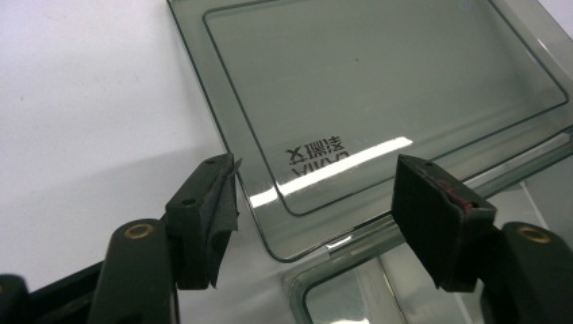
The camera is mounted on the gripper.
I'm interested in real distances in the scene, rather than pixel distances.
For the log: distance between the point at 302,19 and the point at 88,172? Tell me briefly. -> Looks like 12.2 centimetres.
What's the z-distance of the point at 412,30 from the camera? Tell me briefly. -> 16.3 centimetres, roughly.
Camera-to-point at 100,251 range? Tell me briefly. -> The point at 100,251 sits about 11.0 centimetres away.
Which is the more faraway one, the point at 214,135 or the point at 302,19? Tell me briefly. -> The point at 302,19 sits farther back.
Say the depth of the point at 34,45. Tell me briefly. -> Close to 12.0 centimetres.
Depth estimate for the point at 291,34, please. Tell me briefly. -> 14.7 centimetres.
